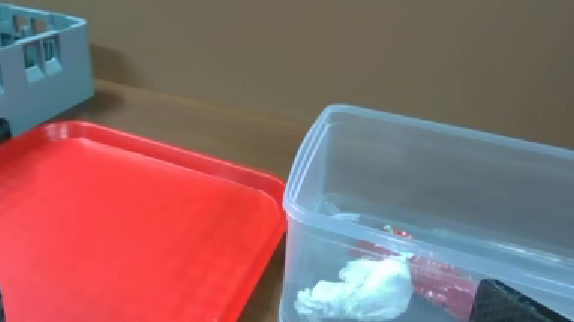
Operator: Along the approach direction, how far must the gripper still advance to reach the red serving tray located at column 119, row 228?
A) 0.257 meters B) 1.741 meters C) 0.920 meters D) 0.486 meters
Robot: A) 0.257 meters
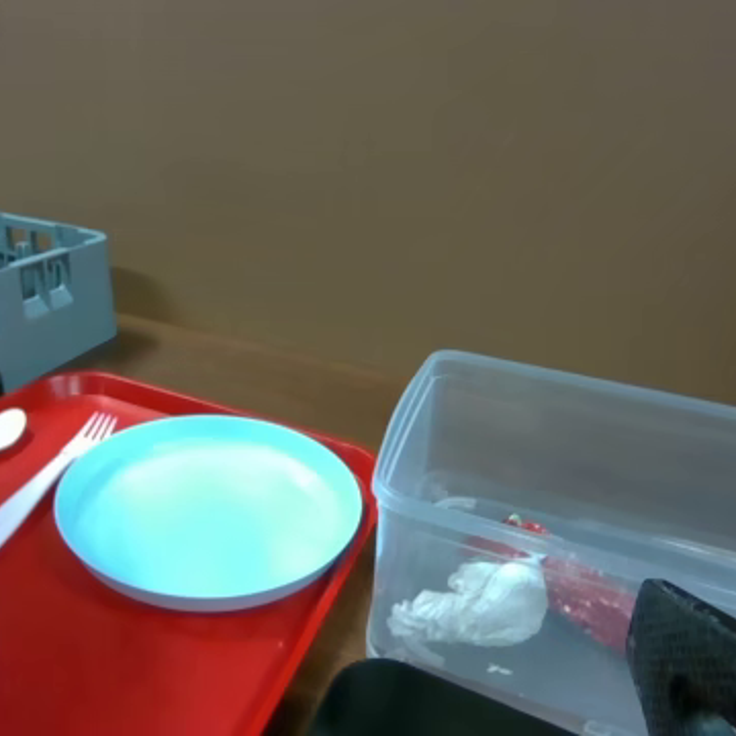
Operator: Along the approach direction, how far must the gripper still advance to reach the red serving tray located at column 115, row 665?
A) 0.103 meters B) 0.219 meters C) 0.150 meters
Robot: C) 0.150 meters
